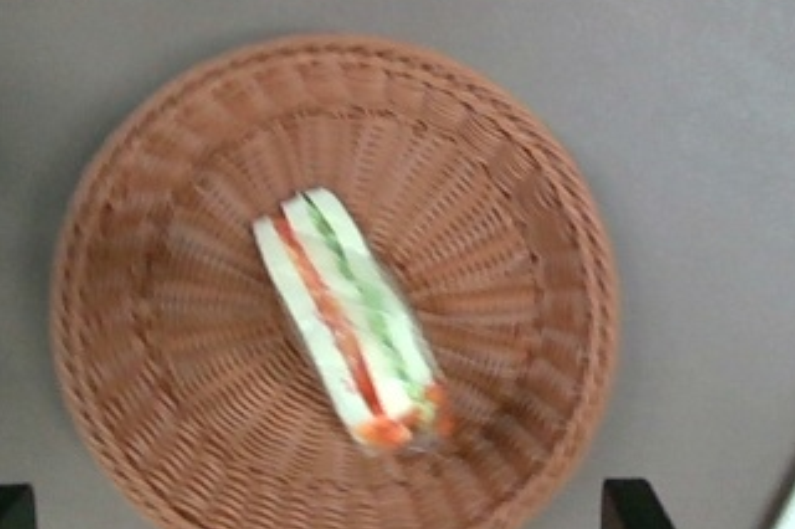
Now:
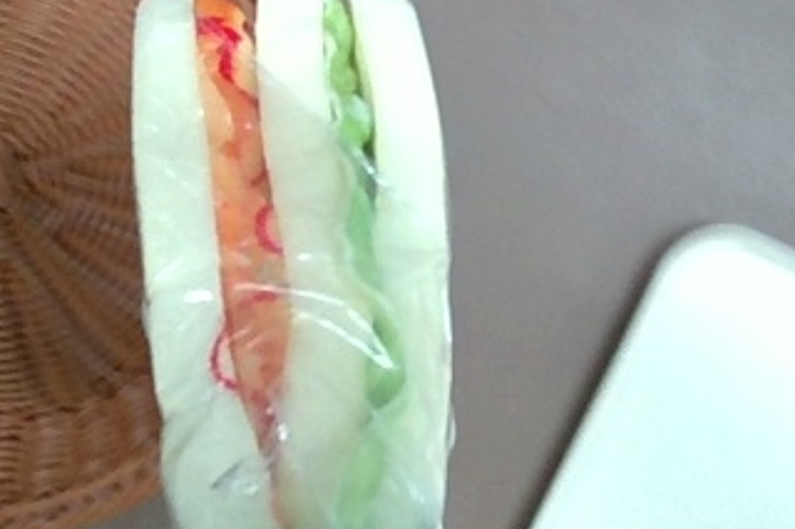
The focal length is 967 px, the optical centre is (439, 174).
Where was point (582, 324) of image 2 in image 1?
[793, 417]
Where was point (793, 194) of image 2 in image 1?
out of view
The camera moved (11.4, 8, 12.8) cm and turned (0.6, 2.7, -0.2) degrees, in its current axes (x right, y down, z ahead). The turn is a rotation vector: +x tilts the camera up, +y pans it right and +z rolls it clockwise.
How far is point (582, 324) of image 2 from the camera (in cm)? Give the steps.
In image 1: (793, 417)
Lens distortion: small
With the camera's turn undone = (793, 417) rotated by (-0.6, -2.7, 0.2) degrees = (742, 425)
Disparity in x = 742 - 582 = 160 px
Pixels from centre = 742 - 439 = 303 px
Depth = (focal length · move right - pixels from centre · move ahead) / disparity = (967 · 11.4 - 303 · 12.8) / 160 = (11023.8 - 3878.4) / 160 = 7145.4 / 160 = 44.7 cm
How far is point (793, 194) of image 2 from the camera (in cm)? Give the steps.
In image 1: out of view, so can't triangulate
Depth ≈ 43.7 cm
